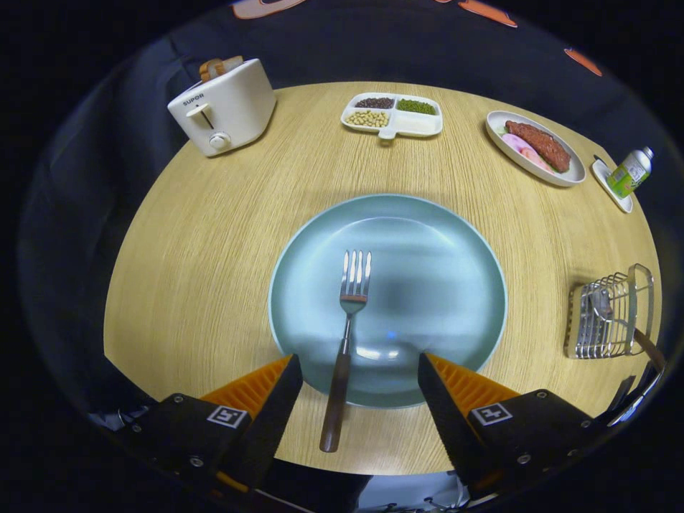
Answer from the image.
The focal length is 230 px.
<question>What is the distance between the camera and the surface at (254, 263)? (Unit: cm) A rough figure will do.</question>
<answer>24 cm</answer>
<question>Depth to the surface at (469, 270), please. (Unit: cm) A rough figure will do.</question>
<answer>20 cm</answer>
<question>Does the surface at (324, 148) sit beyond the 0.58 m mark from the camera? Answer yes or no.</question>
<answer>no</answer>
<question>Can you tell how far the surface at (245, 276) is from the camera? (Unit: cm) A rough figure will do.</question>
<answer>23 cm</answer>
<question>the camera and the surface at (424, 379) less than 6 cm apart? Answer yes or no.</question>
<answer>no</answer>
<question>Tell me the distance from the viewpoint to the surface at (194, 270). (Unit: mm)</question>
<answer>246 mm</answer>
